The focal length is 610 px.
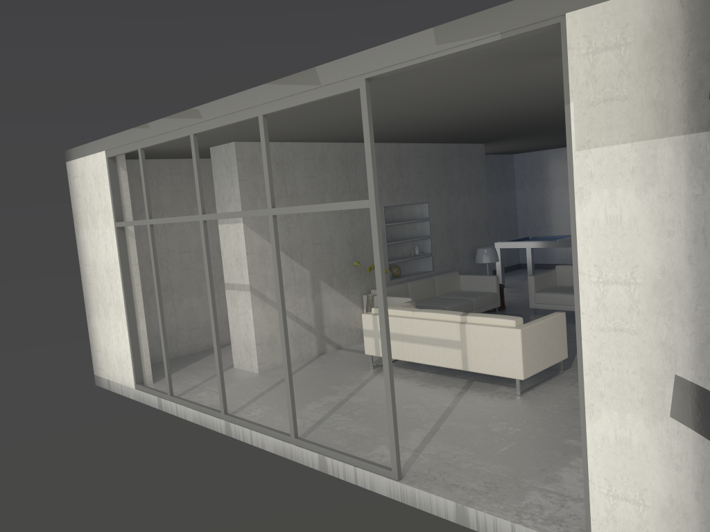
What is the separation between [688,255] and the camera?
8.12 ft

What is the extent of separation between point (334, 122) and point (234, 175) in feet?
4.74

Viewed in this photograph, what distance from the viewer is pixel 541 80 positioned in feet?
14.3

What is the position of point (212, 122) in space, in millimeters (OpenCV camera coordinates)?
(-1112, -1117, 4799)

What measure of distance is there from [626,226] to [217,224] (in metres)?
6.33

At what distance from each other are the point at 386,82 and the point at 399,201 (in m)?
4.40

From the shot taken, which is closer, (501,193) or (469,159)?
(469,159)

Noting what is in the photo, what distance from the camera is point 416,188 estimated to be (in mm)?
8515

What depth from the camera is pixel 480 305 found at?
8166mm

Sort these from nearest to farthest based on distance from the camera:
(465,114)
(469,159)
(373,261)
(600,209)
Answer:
(600,209) → (465,114) → (373,261) → (469,159)

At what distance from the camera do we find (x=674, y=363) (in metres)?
2.57

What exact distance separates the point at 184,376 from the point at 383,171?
11.7 feet

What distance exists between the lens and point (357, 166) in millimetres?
7716

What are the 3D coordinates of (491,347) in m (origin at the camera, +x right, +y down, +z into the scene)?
(1.19, 0.71, 5.36)

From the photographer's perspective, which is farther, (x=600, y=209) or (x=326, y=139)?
(x=326, y=139)

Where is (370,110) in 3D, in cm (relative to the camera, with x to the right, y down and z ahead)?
(9, -92, 364)

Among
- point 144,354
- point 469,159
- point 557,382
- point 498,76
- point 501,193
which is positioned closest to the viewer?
point 498,76

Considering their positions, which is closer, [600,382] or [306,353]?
[600,382]

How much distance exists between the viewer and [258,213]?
4530 mm

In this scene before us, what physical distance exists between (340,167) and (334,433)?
12.2 feet

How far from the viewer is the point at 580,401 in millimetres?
2898

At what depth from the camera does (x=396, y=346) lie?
20.2 feet

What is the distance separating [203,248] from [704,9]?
154 inches
